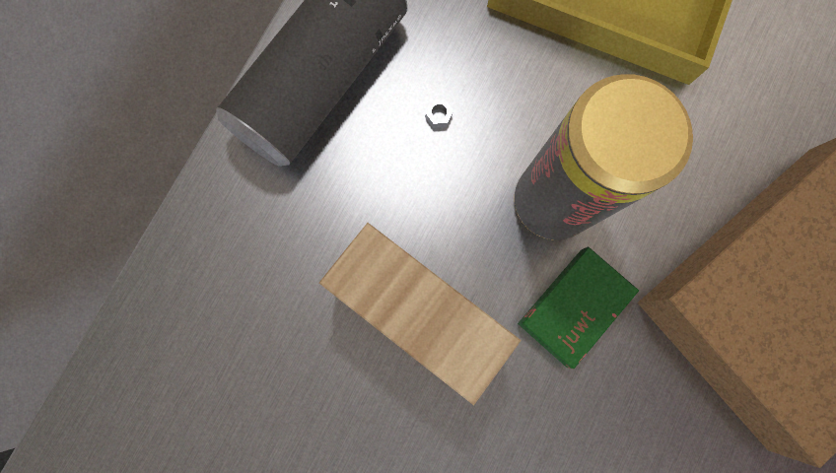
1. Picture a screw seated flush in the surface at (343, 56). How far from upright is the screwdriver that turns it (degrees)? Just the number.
50
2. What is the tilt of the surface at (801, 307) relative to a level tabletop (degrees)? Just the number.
0
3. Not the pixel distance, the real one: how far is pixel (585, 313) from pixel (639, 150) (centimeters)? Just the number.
13
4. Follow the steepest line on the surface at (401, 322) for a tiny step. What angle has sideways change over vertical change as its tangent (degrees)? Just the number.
90
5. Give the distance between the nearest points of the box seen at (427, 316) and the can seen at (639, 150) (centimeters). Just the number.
7
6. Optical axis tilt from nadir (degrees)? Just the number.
9
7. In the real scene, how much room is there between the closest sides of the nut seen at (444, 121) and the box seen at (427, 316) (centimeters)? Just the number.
9
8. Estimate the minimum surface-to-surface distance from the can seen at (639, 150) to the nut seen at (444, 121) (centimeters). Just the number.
6
